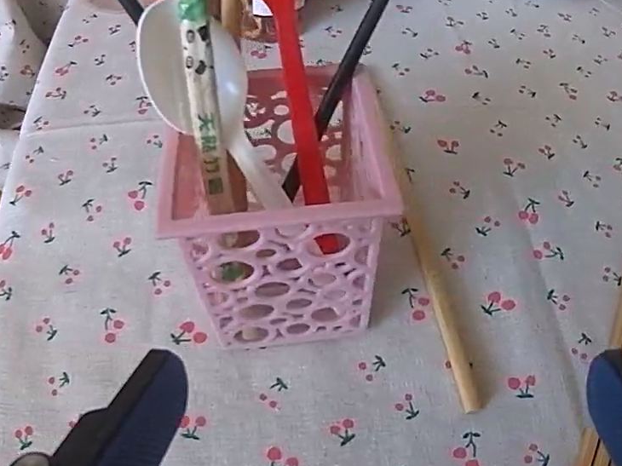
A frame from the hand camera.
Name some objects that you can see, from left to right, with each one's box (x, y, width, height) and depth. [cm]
pink plastic basket: [157, 69, 245, 279]; 18.7 cm
wooden chopstick: [379, 101, 103, 313]; 24.3 cm

